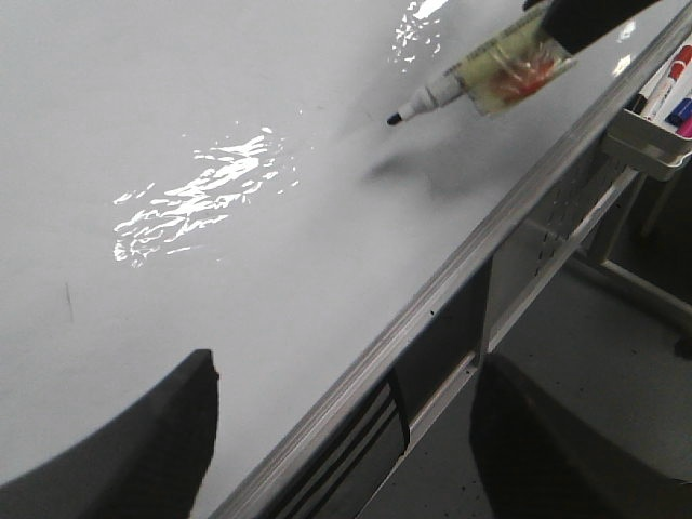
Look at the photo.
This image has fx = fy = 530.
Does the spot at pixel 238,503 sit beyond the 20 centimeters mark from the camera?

Yes.

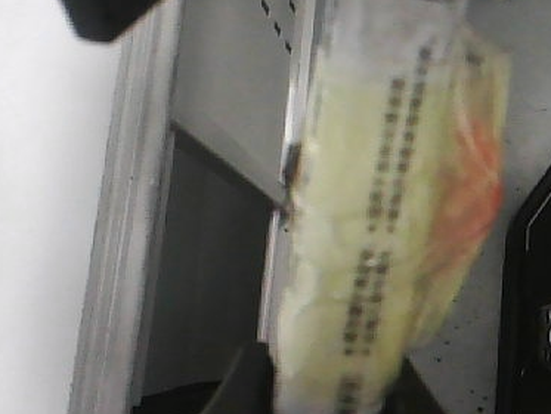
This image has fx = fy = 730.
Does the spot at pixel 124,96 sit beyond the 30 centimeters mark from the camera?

No.

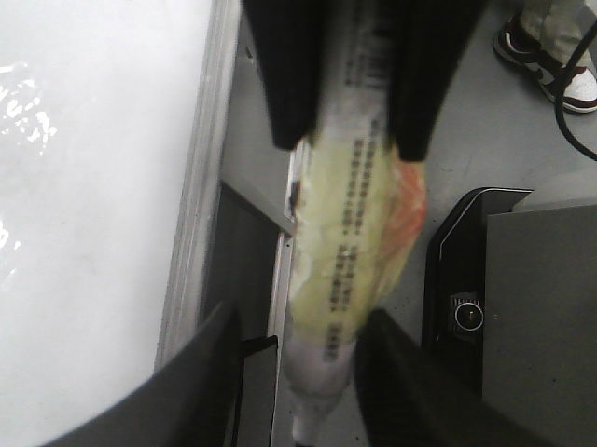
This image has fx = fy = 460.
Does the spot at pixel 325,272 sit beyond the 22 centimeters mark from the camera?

No.

